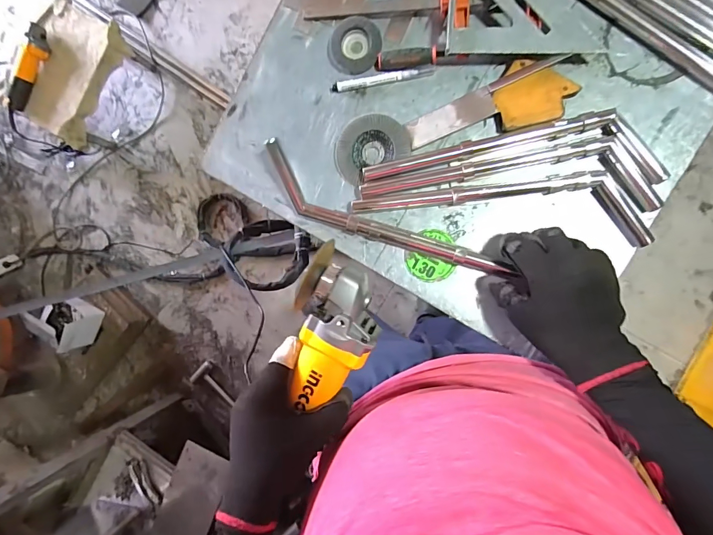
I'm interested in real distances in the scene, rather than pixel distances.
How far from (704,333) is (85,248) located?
2265mm

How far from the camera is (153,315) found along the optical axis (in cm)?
152.4

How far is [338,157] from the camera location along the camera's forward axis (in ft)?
1.701

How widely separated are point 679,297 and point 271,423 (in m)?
1.485

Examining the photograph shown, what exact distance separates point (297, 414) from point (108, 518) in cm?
113.3

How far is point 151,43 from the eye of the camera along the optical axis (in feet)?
4.885

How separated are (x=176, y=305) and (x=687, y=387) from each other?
1789 millimetres

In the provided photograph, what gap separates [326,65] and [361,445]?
0.465m

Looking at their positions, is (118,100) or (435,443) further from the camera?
(118,100)

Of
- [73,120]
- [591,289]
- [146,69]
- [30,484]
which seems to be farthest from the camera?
[146,69]

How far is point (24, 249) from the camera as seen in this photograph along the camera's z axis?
158.2cm

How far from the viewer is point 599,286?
0.397m

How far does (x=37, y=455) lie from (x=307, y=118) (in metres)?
1.960

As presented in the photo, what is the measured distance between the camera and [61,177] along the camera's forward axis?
1589mm

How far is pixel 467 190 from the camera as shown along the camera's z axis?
0.486 metres

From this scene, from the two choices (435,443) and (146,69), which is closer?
(435,443)

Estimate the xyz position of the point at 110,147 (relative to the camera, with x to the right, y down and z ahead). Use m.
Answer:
(-0.975, -0.473, 1.544)

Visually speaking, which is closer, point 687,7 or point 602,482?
point 602,482

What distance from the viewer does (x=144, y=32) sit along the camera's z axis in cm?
149.8

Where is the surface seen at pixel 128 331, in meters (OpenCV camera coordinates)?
(-0.850, 0.237, 1.450)

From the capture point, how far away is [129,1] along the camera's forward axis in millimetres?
1513

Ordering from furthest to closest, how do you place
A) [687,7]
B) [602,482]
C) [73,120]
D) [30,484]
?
[73,120]
[30,484]
[687,7]
[602,482]

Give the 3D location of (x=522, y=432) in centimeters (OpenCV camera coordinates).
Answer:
(13.3, 13.2, 31.6)
